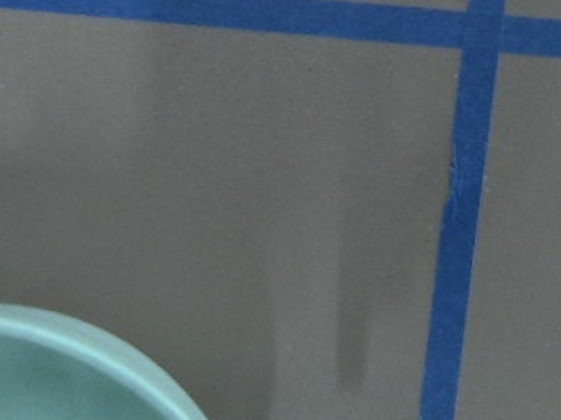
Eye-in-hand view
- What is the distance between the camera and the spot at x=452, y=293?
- 196 mm
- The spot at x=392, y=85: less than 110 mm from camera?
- nope
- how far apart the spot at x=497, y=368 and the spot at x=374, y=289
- 42 mm
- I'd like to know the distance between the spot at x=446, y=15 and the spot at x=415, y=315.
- 84 mm
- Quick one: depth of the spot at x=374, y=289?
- 194 mm
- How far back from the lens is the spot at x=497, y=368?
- 200 mm
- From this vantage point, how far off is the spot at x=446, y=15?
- 183 mm
